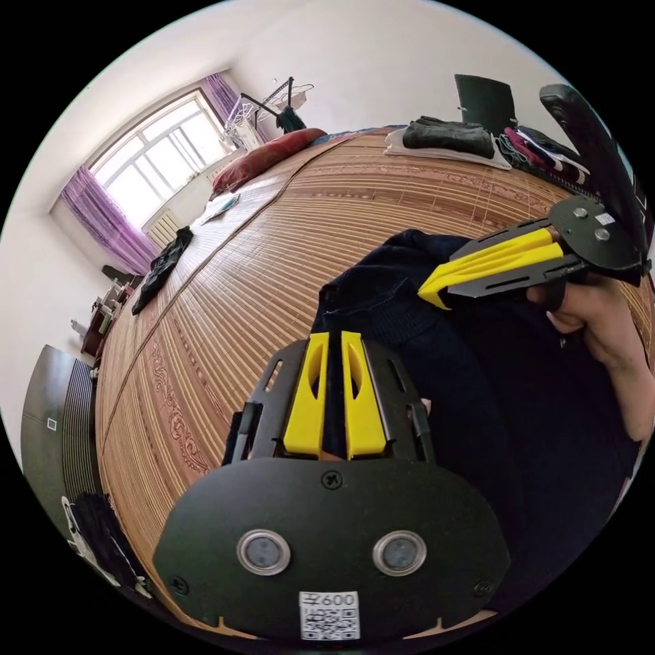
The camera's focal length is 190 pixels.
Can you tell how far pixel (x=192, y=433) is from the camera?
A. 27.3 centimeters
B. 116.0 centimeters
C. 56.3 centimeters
A
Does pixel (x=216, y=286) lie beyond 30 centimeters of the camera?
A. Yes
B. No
A
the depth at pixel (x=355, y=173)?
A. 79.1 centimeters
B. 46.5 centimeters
B
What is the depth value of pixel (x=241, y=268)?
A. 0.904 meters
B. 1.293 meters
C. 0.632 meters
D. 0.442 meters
D
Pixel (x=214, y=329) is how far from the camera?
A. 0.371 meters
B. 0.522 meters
A
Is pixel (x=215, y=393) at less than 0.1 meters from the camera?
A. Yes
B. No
B
